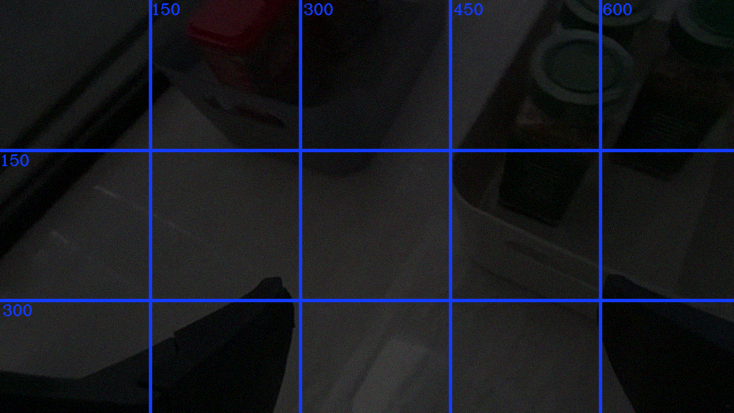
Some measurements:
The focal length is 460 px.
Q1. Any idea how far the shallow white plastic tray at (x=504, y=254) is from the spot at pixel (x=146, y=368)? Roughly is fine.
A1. 188 millimetres

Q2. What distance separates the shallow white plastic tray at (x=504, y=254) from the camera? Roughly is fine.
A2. 224 millimetres

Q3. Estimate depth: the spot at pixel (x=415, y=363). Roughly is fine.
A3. 251 millimetres

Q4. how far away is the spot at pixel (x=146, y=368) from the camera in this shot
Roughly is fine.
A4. 65 millimetres

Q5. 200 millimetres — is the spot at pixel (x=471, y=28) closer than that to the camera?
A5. no

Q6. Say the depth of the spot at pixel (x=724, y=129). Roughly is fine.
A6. 280 millimetres

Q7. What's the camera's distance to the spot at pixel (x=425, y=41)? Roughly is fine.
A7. 330 millimetres

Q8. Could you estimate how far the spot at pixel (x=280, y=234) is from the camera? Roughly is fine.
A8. 306 millimetres

